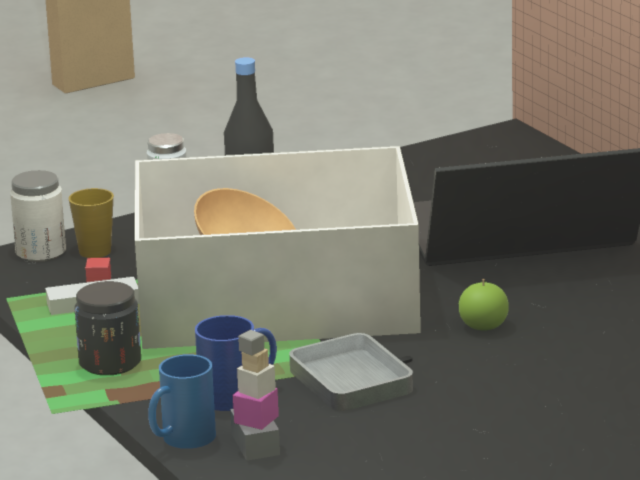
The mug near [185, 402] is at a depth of 3.5 metres.
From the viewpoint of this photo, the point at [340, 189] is 4.0 metres away.
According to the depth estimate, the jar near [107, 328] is 3.7 metres from the camera.
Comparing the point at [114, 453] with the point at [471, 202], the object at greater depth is the point at [114, 453].
